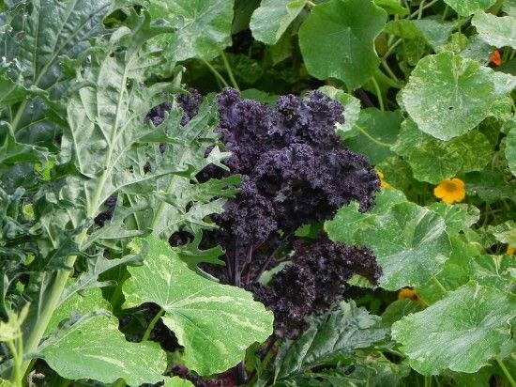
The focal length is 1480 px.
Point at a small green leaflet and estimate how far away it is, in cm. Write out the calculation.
Pixel: (198, 310)
Endpoints: (130, 244), (247, 346)
Span in pixels = √((247 - 130)² + (346 - 244)²) = 155 px
True span ≈ 16.5 cm
Distance from the camera = focal length × true span / span in pixels = 1480 × 16.5 / 155 = 157.5 cm
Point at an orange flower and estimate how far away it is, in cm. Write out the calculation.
Pixel: (450, 191)
Endpoints: (433, 192), (465, 190)
Span in pixels = √((465 - 433)² + (192 - 190)²) = 32 px
True span ≈ 4.9 cm
Distance from the camera = focal length × true span / span in pixels = 1480 × 4.9 / 32 = 226.6 cm
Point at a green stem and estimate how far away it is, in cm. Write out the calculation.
Pixel: (229, 70)
Endpoints: (221, 51), (237, 89)
Span in pixels = √((237 - 221)² + (89 - 51)²) = 41 px
True span ≈ 7.0 cm
Distance from the camera = focal length × true span / span in pixels = 1480 × 7.0 / 41 = 252.7 cm
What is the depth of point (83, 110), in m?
1.541
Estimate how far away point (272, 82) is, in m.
2.715
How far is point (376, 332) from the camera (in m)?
1.786
